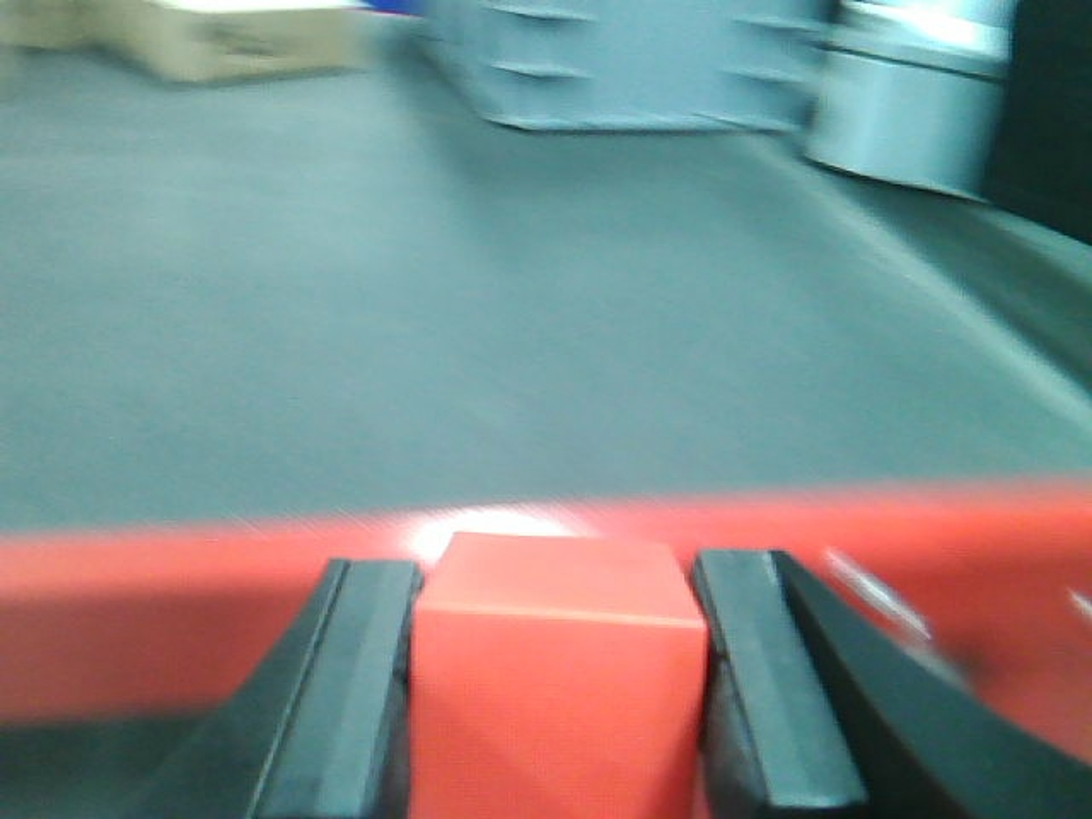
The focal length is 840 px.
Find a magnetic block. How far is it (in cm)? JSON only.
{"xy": [558, 681], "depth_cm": 9.1}
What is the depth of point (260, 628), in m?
0.19
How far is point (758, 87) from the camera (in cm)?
107.0
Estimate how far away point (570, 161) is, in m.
0.94
